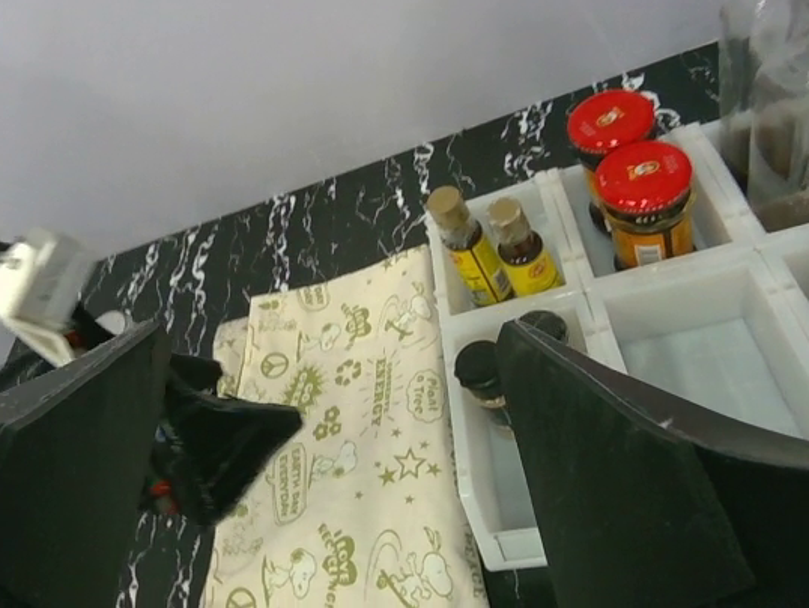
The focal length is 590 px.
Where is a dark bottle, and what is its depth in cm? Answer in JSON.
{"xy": [530, 264], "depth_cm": 47.6}
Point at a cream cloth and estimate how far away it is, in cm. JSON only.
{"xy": [352, 521], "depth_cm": 47.5}
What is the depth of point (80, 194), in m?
0.87
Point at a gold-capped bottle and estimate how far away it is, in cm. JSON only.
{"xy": [463, 235], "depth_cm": 50.4}
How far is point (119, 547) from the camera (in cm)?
11.7
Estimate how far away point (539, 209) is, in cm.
60.4
